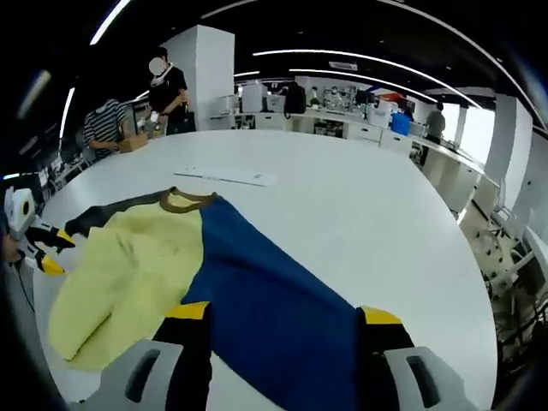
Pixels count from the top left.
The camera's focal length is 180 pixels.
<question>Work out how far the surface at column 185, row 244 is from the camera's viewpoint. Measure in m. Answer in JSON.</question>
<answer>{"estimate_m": 0.205}</answer>
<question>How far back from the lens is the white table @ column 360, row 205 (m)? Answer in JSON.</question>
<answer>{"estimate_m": 0.288}</answer>
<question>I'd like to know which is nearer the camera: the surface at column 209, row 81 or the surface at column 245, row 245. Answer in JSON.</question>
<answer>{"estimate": "surface at column 245, row 245"}</answer>
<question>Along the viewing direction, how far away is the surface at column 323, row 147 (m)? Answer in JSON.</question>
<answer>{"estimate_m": 0.585}</answer>
